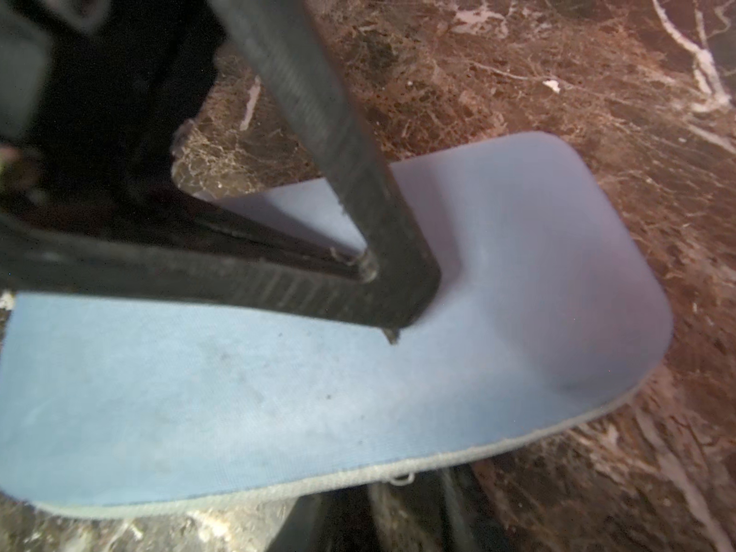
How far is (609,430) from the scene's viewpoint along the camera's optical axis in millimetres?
92

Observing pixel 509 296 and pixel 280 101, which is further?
pixel 509 296

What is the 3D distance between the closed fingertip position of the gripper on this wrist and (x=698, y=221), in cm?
14.4

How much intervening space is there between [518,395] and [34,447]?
99 mm

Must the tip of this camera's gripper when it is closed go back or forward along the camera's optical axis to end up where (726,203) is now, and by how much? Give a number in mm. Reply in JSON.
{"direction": "forward", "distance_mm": 21}

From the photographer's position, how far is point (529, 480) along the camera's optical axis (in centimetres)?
9.1

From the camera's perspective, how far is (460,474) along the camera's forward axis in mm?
75

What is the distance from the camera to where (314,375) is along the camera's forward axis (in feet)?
0.213

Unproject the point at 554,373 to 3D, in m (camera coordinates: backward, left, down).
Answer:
(-0.062, -0.039, 0.019)

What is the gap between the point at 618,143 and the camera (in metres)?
0.132

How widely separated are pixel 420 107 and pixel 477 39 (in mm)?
57

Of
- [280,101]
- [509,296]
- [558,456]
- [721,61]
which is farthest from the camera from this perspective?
[721,61]

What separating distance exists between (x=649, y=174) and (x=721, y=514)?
4.49 inches

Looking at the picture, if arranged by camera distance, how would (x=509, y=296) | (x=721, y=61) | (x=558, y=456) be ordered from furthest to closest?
(x=721, y=61), (x=558, y=456), (x=509, y=296)

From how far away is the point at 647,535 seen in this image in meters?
0.081

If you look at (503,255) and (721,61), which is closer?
(503,255)

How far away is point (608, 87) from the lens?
5.72 inches

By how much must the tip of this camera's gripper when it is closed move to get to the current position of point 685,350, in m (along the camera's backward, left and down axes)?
(-0.004, -0.101, -0.030)

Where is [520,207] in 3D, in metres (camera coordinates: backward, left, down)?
(-0.077, -0.039, -0.016)

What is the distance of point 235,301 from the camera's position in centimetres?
5.6

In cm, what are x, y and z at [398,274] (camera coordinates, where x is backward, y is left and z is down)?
(-6.0, -0.6, 0.0)

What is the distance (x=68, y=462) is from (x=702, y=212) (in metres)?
0.206

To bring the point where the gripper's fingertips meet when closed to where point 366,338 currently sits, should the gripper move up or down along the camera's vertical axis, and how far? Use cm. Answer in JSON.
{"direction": "up", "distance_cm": 4.0}

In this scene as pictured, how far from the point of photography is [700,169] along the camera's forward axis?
122 millimetres

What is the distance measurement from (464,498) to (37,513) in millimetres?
143

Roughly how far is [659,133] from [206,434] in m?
0.197

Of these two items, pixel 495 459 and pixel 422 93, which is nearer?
pixel 495 459
